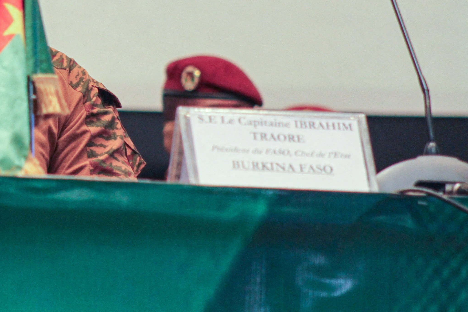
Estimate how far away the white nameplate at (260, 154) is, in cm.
667.7
